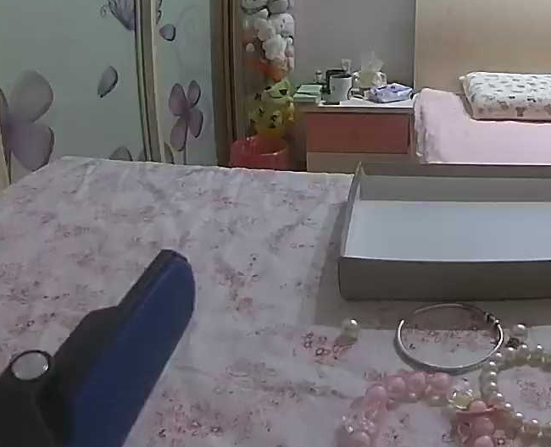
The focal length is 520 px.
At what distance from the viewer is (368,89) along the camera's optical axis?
221.5 cm

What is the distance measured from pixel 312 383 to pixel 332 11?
7.371 ft

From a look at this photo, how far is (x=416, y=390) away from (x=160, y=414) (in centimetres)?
14.6

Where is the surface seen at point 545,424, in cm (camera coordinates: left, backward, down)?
(-13.2, -23.6, 11.4)

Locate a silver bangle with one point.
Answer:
(447,344)

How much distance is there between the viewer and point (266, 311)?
1.229ft

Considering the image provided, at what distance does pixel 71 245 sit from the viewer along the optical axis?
0.47m

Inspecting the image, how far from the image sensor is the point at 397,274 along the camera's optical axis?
0.36 m

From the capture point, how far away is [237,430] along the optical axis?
272mm

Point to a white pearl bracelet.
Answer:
(537, 393)

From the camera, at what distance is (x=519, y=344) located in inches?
12.10

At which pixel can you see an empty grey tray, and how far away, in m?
(525, 278), 0.341 m

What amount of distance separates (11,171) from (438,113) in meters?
1.54

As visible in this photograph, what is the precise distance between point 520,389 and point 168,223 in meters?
0.35

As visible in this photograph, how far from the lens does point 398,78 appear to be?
231.8 centimetres

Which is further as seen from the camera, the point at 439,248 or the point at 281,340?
the point at 439,248

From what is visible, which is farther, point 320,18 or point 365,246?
point 320,18

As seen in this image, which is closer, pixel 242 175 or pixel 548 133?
pixel 242 175

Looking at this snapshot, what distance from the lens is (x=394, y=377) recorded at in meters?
0.29

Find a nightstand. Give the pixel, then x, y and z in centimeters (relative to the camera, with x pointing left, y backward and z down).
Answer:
(360, 126), at (-34.9, -209.6, -39.8)

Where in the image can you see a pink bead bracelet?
(415, 439)

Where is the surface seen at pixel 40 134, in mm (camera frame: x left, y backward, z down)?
(590, -1185, -183)

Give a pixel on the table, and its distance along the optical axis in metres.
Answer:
[34,262], 0.439 metres
